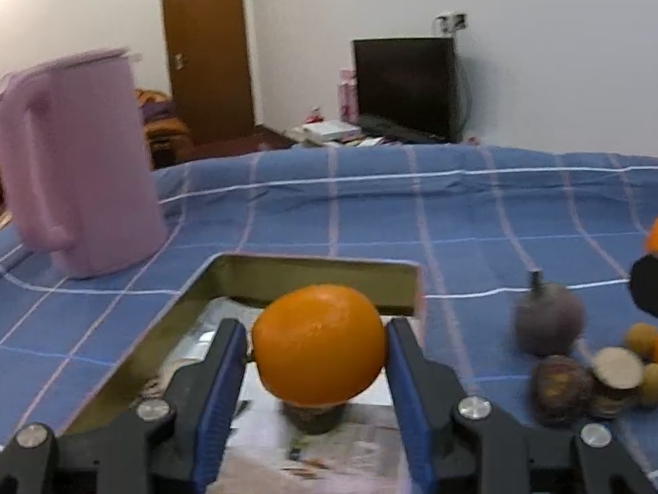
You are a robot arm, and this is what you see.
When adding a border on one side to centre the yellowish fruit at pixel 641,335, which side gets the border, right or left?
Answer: Right.
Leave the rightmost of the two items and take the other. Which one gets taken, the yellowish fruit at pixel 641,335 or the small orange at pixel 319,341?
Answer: The small orange.
